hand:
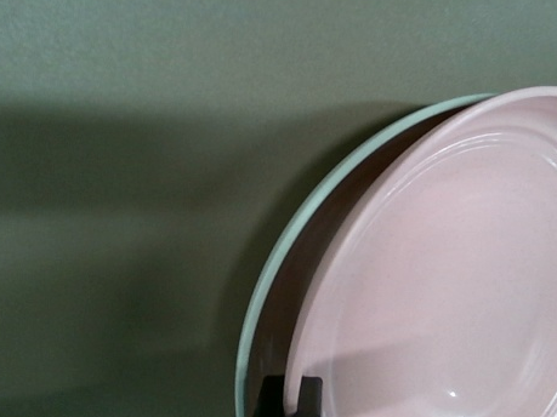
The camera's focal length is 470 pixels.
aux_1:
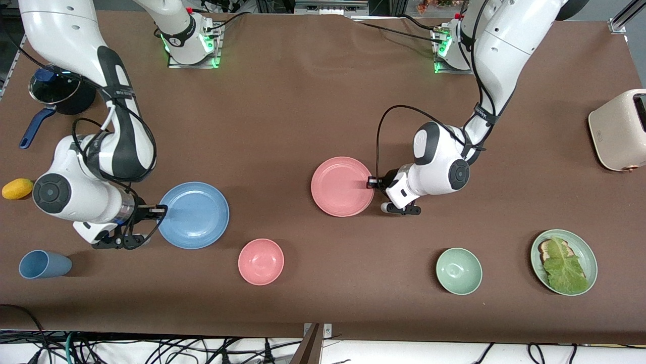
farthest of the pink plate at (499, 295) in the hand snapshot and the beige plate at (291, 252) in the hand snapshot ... pink plate
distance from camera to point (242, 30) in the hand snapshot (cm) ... 14.8
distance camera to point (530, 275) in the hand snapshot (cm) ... 19.1
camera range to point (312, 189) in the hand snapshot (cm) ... 17.0
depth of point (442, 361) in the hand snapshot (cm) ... 18.7
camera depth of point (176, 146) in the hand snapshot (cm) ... 14.9
